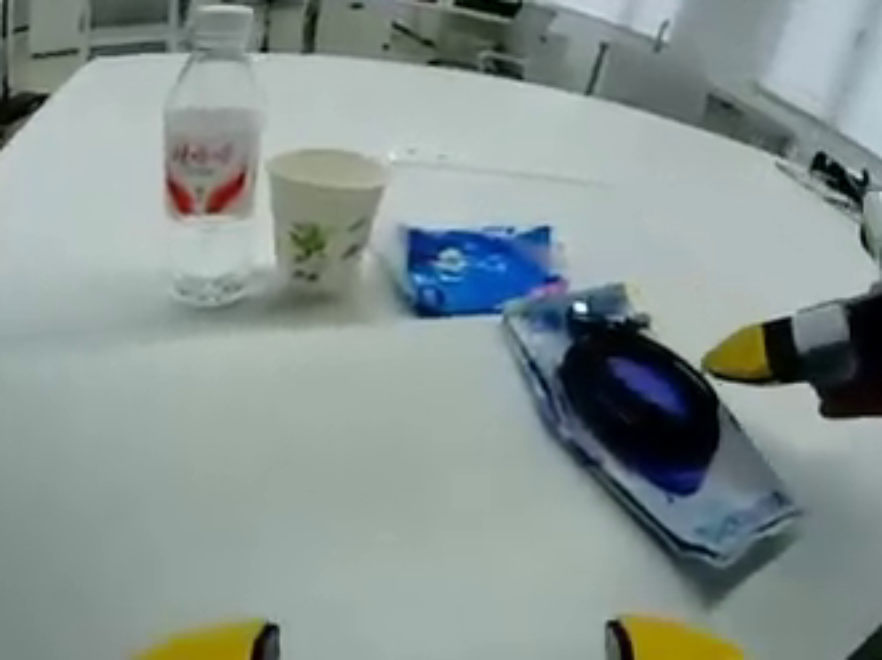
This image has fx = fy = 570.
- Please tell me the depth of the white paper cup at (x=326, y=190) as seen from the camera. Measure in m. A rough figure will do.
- 0.30 metres
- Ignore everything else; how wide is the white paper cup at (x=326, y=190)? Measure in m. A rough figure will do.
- 0.06 metres
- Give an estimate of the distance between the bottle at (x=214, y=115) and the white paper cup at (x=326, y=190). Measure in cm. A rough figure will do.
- 8 centimetres
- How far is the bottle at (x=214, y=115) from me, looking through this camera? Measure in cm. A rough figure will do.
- 25 centimetres
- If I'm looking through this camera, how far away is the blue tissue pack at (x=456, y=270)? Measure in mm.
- 396 millimetres
